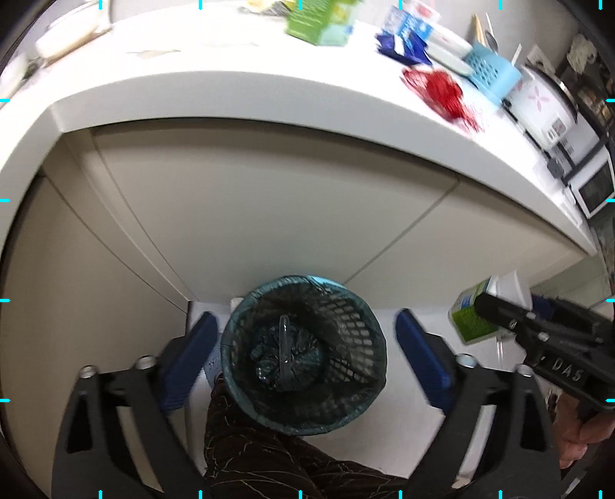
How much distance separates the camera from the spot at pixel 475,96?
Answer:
roughly 27.2 cm
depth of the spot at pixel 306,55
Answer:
roughly 13.4 cm
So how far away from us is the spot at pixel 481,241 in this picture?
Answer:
roughly 34.4 cm
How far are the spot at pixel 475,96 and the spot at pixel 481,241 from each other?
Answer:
roughly 27.3 cm
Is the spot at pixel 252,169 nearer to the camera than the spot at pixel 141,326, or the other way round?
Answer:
the spot at pixel 252,169
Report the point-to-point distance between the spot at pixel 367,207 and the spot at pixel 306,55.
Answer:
roughly 18.2 cm
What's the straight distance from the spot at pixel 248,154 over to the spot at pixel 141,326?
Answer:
roughly 39.6 cm
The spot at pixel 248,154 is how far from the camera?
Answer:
roughly 19.2 cm
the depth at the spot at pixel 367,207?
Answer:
roughly 26.9 cm
